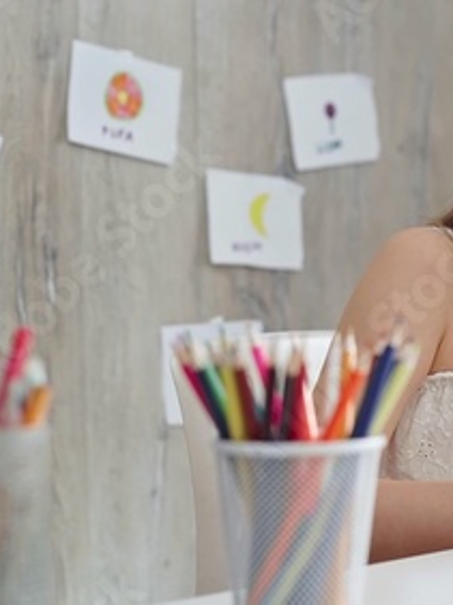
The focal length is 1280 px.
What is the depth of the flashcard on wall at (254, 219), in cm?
227.5
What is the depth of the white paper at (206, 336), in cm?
217.6
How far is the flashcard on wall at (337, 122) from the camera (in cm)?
236.5
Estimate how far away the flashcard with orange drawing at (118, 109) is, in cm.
210.2
